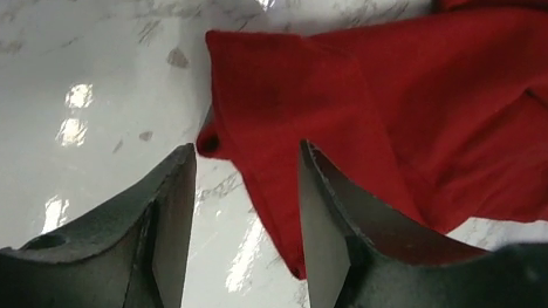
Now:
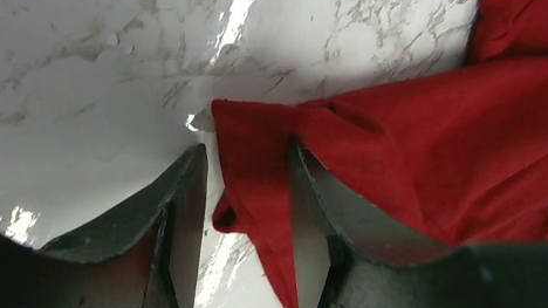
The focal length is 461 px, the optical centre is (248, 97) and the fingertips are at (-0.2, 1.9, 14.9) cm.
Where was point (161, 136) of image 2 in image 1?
[139, 69]
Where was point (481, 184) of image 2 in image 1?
[457, 130]
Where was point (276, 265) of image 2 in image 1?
[262, 196]
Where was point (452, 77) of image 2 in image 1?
[424, 25]
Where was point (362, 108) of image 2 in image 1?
[335, 52]
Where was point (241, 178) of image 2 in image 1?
[228, 109]
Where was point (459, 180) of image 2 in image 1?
[432, 125]
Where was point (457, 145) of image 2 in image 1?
[427, 90]
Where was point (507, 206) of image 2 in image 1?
[487, 155]
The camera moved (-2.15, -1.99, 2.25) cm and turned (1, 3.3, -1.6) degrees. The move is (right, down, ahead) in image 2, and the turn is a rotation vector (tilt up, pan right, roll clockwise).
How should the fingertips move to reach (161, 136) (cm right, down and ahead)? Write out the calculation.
In image 1: (139, 69)
Lens distortion: small
Without the rotation = (139, 69) rotated by (-1, -3.3, 1.6) degrees = (111, 73)
Disparity in y = 73 - 136 = -63 px
Pixels from centre = 73 - 97 = -24 px
Depth = (focal length * move down - pixels from centre * move ahead) / disparity = (461 * (-1.99) - (-24) * 2.25) / (-63) = (-917.39 - (-54)) / (-63) = -863.39 / (-63) = 13.7 cm
Right of the camera = (x - centre x) * depth / focal length = (161 - 248) * 13.7 / 461 = -2.6 cm
Down from the camera = (y - centre y) * depth / focal length = (136 - 97) * 13.7 / 461 = 1.2 cm
Offset = (right, down, depth) - fingertips = (-2.6, 1.2, 13.7) - (-0.2, 1.9, 14.9) = (-2.4, -0.7, -1.2) cm
Between the fingers? maybe
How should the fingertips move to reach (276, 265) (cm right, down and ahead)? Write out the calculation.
In image 1: (262, 196)
Lens distortion: small
Without the rotation = (262, 196) rotated by (-1, -3.3, 1.6) degrees = (233, 204)
Disparity in y = 204 - 265 = -61 px
Pixels from centre = 204 - 97 = 107 px
Depth = (focal length * move down - pixels from centre * move ahead) / disparity = (461 * (-1.99) - 107 * 2.25) / (-61) = (-917.39 - 240.75) / (-61) = -1158.14 / (-61) = 19.0 cm
Right of the camera = (x - centre x) * depth / focal length = (276 - 248) * 19.0 / 461 = 1.2 cm
Down from the camera = (y - centre y) * depth / focal length = (265 - 97) * 19.0 / 461 = 6.9 cm
Offset = (right, down, depth) - fingertips = (1.2, 6.9, 19.0) - (-0.2, 1.9, 14.9) = (1.4, 5.0, 4.1) cm
Between the fingers? no
